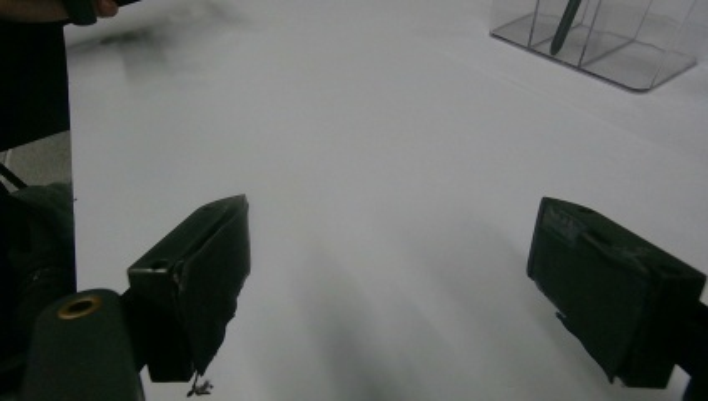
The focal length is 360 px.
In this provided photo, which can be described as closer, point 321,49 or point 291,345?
point 291,345

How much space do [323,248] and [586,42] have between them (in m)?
0.21

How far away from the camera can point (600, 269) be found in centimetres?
7.1

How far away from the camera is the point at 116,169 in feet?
0.80

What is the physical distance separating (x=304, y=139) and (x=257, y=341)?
0.429ft

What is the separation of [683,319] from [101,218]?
0.834 ft

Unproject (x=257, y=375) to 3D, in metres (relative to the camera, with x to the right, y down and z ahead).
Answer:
(-0.036, 0.067, 0.138)

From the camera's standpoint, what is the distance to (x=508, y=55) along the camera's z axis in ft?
0.89

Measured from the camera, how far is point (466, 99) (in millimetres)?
239

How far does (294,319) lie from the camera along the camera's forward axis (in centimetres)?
15.1

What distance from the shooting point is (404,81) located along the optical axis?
26.6cm

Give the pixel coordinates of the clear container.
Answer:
[623,40]

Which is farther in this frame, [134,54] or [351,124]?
[134,54]

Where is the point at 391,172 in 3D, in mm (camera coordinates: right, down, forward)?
(21, -15, 202)

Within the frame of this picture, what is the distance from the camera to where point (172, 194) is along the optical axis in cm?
21.7

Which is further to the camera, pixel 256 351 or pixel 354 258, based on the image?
pixel 354 258

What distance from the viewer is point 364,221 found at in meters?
0.18

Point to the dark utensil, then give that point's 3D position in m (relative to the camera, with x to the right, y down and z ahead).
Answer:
(565, 25), at (0.137, -0.112, 0.232)
